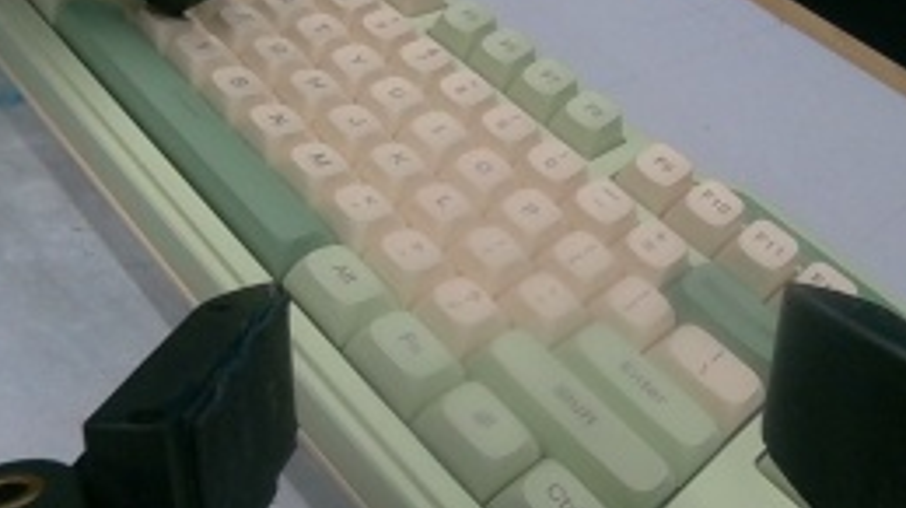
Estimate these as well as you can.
- Toward the green space bar at (239,183), how far does the keyboard at (341,145) need to go in each camera direction: left/right, up/down, forward/back? [centimetres]
- Left 2.1 centimetres, down 1.4 centimetres and back 2.2 centimetres
- The green space bar narrower than 0.74 centimetres? (yes/no)
- No
